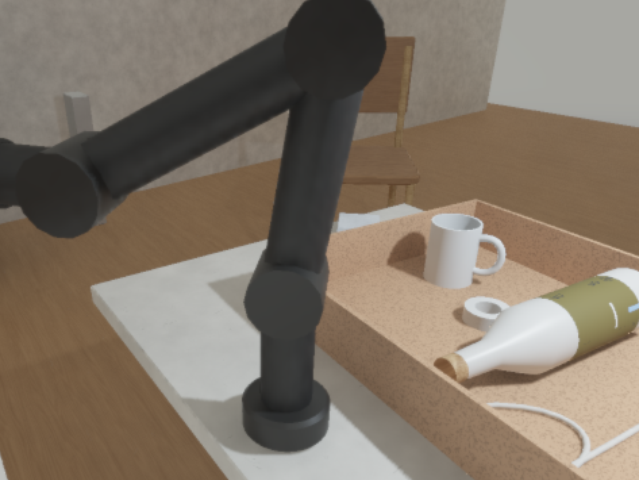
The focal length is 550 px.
<question>The bottle at (559, 326) is how far from the camera? Answer in inches. Answer in a sentence.</question>
<answer>Judging by eye, the bottle at (559, 326) is 23.8 in from the camera.</answer>
<question>The mug at (457, 250) is how far from the camera? Answer in inches. Answer in a sentence.</question>
<answer>Judging by eye, the mug at (457, 250) is 31.1 in from the camera.</answer>
<question>Pixel (20, 391) is how far from the camera? Answer in inches. Answer in a sentence.</question>
<answer>Judging by eye, pixel (20, 391) is 57.1 in from the camera.</answer>
<question>Pixel (491, 340) is how far from the camera? Answer in inches. Answer in a sentence.</question>
<answer>Judging by eye, pixel (491, 340) is 23.4 in from the camera.</answer>
<question>Pixel (273, 253) is how far from the camera? Answer in inches. Answer in a sentence.</question>
<answer>Judging by eye, pixel (273, 253) is 17.4 in from the camera.</answer>
<question>Pixel (450, 436) is how far from the camera? Answer in inches. Answer in a sentence.</question>
<answer>Judging by eye, pixel (450, 436) is 19.8 in from the camera.</answer>
<question>Need depth of pixel (370, 92) from the camera. Answer in inches. Answer in a sentence.</question>
<answer>In this image, the depth of pixel (370, 92) is roughly 85.4 in.</answer>
<question>How far away from the viewer does pixel (74, 152) sit? Answer in inches. Answer in a sentence.</question>
<answer>The z-distance from the camera to pixel (74, 152) is 15.0 in.</answer>
